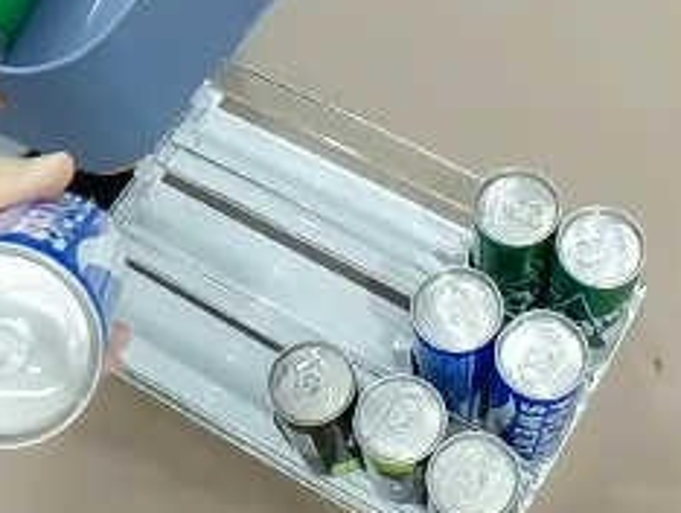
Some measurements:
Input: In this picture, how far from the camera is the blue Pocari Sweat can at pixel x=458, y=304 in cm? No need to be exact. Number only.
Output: 58
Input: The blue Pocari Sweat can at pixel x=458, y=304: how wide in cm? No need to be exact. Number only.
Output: 4
